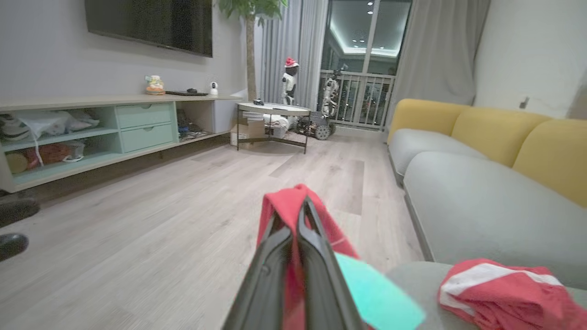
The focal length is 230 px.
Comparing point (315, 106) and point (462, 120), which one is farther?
point (315, 106)

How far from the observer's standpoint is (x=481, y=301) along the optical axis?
0.311 meters

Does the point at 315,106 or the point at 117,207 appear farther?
the point at 315,106

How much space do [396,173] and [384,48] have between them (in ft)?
8.425

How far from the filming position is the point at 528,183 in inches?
39.71

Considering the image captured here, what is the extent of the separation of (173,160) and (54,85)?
2.913 ft

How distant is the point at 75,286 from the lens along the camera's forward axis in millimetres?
740

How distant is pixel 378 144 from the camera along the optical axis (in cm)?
337.1

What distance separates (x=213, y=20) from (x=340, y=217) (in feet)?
8.726

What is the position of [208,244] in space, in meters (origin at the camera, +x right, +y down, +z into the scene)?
(-0.367, 0.348, 0.997)

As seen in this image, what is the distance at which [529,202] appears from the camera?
0.796 m

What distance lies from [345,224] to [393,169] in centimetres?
118.3

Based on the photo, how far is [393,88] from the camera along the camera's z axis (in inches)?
141.48

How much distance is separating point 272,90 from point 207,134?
1964mm

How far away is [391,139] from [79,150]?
9.582 ft

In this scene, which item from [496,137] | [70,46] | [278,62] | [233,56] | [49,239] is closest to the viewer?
[49,239]

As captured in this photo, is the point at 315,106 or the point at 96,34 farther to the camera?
the point at 315,106

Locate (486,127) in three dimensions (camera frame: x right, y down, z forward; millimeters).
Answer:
(1579, -312, 1837)

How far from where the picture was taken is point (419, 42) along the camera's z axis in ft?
10.311

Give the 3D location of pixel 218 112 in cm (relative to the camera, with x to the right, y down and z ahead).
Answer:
(-73.6, -51.9, 226.8)

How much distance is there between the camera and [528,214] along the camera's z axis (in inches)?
27.89

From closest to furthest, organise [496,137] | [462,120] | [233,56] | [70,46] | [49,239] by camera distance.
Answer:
[49,239]
[70,46]
[496,137]
[462,120]
[233,56]

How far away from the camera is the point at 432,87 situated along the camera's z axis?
3.113m
